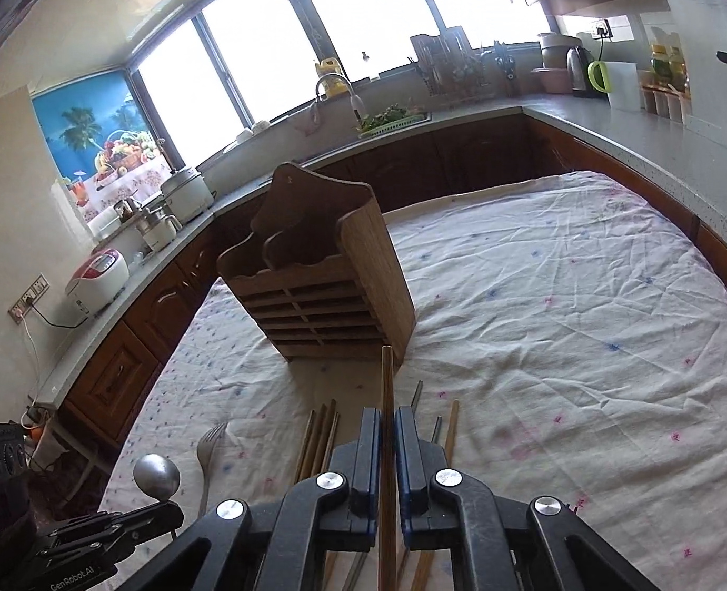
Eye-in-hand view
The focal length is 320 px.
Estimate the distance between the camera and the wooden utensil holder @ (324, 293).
10.1 inches.
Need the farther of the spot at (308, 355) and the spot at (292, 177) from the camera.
The spot at (308, 355).
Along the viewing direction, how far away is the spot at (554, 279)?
11.3 inches.
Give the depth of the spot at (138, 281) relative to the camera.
42.4 inches.
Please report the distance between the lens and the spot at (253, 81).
67.0 inches.
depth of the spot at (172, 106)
70.8 inches.
